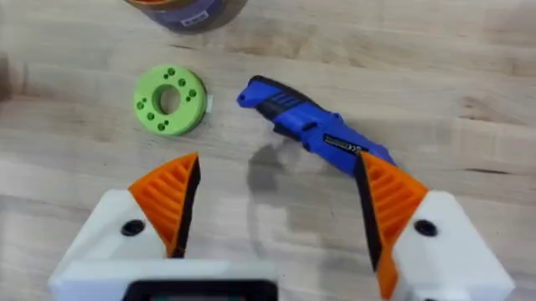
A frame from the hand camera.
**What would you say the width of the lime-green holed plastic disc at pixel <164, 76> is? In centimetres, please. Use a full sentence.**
The real-world width of the lime-green holed plastic disc at pixel <164, 76> is close to 9.0 centimetres.

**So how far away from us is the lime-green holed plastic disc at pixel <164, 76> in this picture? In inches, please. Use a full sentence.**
The lime-green holed plastic disc at pixel <164, 76> appears at a camera distance of 15.0 inches.

